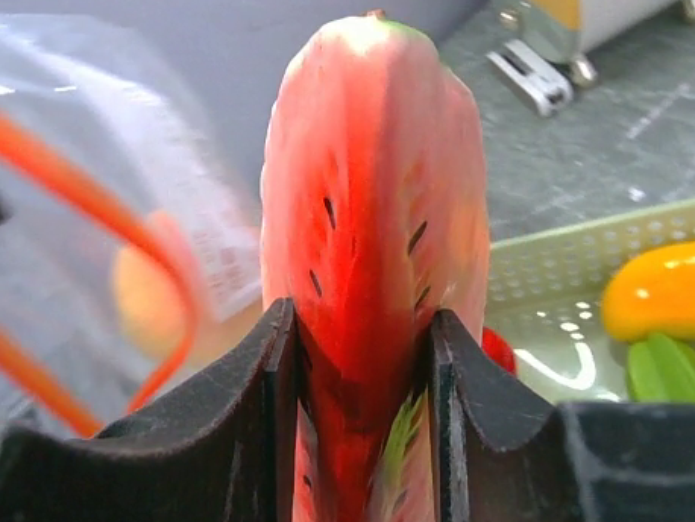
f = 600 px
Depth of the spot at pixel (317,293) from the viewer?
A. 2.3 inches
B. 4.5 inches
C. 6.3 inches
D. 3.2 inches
B
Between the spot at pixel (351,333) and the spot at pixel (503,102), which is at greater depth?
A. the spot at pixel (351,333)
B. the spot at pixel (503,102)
B
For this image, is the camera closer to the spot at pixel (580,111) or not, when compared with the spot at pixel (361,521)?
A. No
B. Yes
A
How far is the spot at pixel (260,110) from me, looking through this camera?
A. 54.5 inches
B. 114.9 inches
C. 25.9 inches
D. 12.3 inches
C
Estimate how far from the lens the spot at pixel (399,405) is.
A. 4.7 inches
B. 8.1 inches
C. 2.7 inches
A
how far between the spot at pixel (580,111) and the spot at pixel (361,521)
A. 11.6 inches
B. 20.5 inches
B
